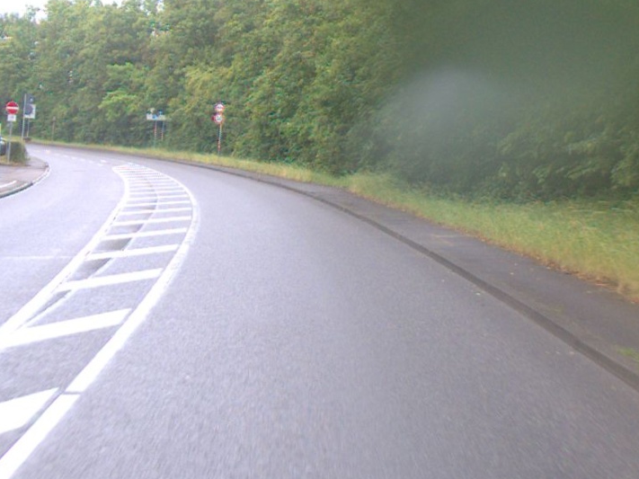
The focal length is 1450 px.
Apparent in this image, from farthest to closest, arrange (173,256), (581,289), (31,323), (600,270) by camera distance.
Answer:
1. (173,256)
2. (600,270)
3. (581,289)
4. (31,323)

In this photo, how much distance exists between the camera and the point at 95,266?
18.7m

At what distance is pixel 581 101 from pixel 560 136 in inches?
108

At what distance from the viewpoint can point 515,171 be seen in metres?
35.3

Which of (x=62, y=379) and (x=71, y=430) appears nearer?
(x=71, y=430)

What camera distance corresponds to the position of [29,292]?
1541 cm

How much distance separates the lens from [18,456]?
7.41m

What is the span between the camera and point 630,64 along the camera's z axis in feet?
85.3

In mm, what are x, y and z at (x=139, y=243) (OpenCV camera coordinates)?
(-2879, 45, 23479)

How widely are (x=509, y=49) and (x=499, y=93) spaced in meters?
1.02

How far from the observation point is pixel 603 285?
16.3 meters

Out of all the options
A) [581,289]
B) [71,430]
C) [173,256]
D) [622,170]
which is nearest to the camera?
[71,430]

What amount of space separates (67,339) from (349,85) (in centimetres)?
4083

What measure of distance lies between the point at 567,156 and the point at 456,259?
13.4 m

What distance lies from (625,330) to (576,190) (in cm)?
2102

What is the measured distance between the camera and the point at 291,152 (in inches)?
2914

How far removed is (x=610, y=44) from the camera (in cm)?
2597

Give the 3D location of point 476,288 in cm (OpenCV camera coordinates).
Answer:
(177, 53, 1640)

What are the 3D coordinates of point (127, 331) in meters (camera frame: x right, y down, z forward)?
(-1.63, 0.73, 12.46)

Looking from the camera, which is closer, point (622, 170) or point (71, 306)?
point (71, 306)

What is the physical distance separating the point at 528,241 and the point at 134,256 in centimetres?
575

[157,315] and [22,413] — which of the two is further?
[157,315]

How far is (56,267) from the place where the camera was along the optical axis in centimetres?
1848
